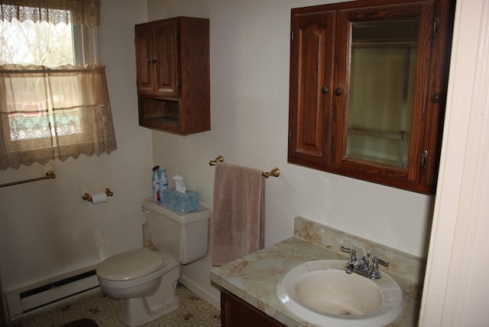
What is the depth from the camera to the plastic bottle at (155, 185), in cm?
284.8
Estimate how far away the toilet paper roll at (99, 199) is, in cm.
279.5
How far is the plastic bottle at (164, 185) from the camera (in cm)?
285.2
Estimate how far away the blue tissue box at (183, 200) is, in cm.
266.4
